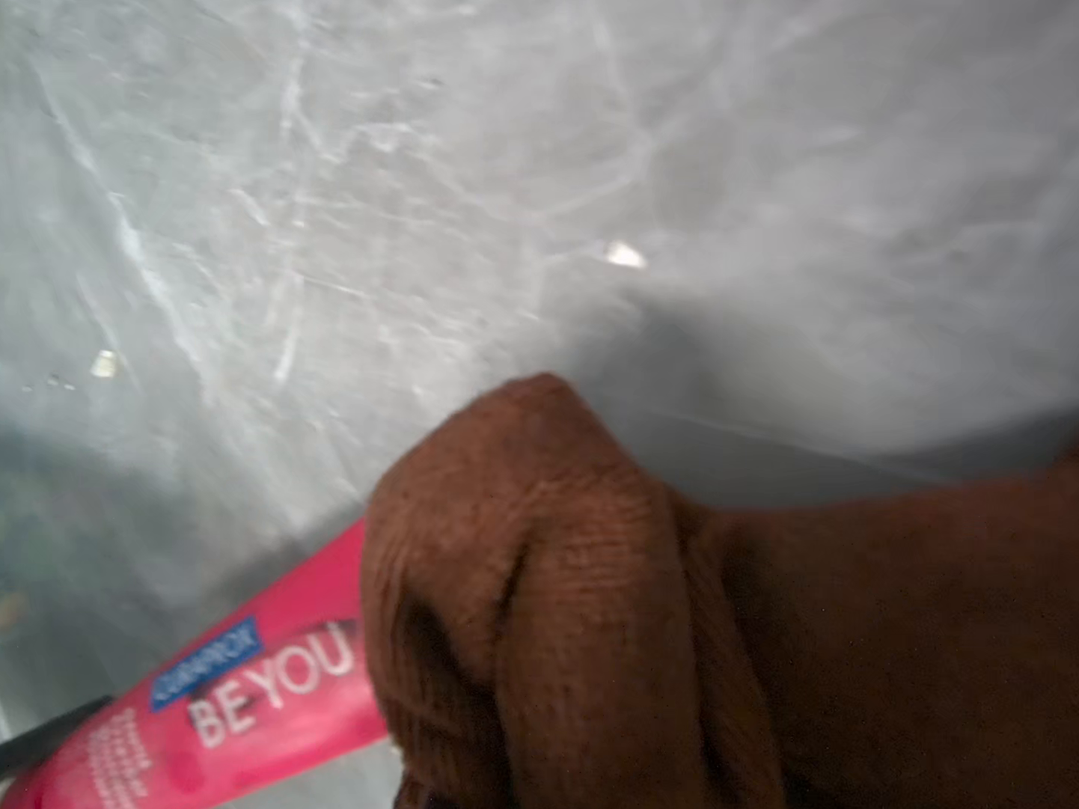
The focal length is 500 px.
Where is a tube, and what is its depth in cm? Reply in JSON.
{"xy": [262, 701], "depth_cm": 10.2}
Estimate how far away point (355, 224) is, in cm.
12.0
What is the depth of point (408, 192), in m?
0.113
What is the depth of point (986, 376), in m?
0.070
